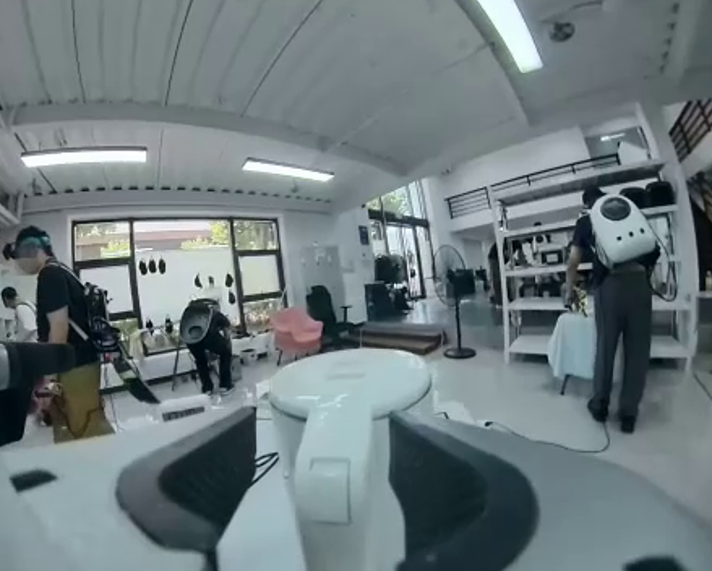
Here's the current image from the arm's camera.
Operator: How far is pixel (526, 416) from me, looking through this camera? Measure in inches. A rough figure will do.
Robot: 61in
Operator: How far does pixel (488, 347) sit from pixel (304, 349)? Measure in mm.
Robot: 2501mm
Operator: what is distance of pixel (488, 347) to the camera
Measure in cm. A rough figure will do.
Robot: 310cm
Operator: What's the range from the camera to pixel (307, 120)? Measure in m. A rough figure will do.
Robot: 2.29m
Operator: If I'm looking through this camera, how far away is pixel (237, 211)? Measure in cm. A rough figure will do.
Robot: 386cm
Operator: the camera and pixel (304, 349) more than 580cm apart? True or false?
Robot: false
